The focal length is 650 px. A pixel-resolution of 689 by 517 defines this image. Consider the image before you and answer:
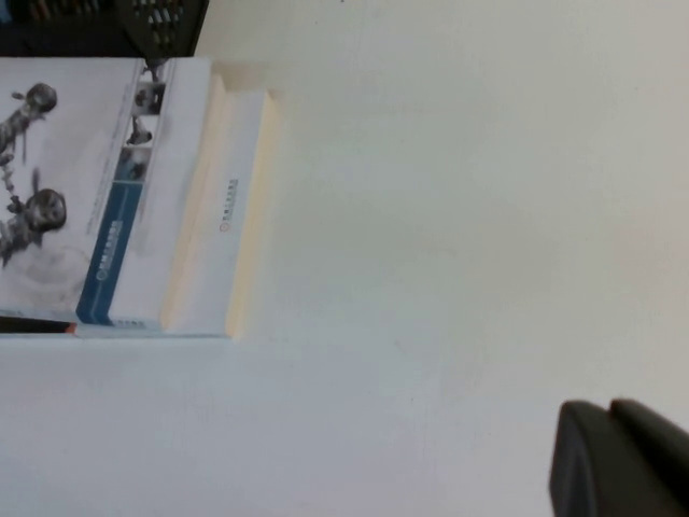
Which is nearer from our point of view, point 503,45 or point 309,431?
point 309,431

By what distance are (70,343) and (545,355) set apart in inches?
11.69

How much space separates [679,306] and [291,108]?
0.288 m

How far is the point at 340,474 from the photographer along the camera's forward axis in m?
0.355

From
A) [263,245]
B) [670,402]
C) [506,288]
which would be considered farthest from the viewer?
[263,245]

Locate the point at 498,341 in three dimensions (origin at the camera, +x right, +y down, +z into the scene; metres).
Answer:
(0.088, 0.039, 0.368)

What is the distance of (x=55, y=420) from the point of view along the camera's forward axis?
0.408 metres

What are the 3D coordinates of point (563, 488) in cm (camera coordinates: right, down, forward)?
(3.8, 3.7, 11.2)

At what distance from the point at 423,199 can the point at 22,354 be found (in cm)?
28.3

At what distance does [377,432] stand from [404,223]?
0.133 meters

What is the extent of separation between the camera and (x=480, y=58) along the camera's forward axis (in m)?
0.459

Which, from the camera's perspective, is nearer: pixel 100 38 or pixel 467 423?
pixel 467 423

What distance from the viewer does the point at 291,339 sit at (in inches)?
15.61

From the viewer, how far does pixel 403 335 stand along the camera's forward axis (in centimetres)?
38.2

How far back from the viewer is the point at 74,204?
0.433 metres

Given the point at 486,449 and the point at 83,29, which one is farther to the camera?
the point at 83,29

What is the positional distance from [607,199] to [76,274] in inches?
12.89

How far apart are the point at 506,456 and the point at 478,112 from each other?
0.226 meters

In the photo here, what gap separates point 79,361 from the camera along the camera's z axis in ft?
1.387

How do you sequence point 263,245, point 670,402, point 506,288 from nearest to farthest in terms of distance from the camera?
point 670,402 → point 506,288 → point 263,245

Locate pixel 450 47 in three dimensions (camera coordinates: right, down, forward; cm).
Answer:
(7.8, -16.1, 47.0)

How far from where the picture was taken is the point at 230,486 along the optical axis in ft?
1.197

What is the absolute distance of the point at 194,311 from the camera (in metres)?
0.412
